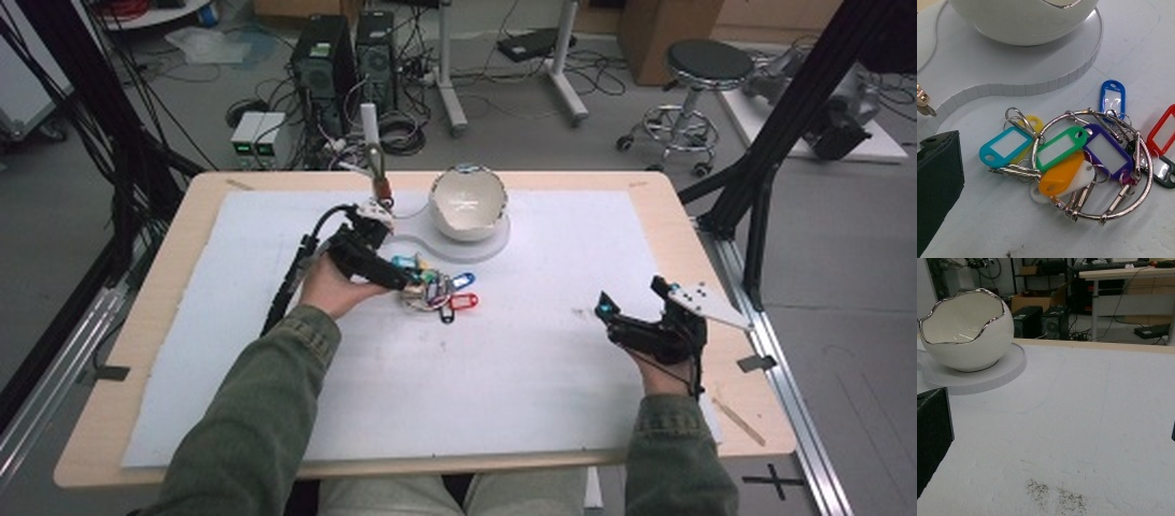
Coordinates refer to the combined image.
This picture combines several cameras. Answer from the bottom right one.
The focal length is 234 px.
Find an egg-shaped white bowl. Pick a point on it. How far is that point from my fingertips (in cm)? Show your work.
Where the fingertips would meet: at (1055, 404), depth ~ 11.2 cm
Egg-shaped white bowl: at (966, 331), depth ~ 38.9 cm
Forward = object depth - fingertip depth = 38.9 - 11.2 = 27.7 cm
Right of the fingertips ~ -12.6 cm
Down from the fingertips ~ -10.2 cm
Total distance = sqrt(forward**2 + right**2 + down**2) = sqrt(27.7**2 + (-12.6)**2 + (-10.2)**2) = 32.1 cm
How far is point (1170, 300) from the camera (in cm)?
164.2
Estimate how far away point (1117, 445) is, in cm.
22.3
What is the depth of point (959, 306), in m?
0.371
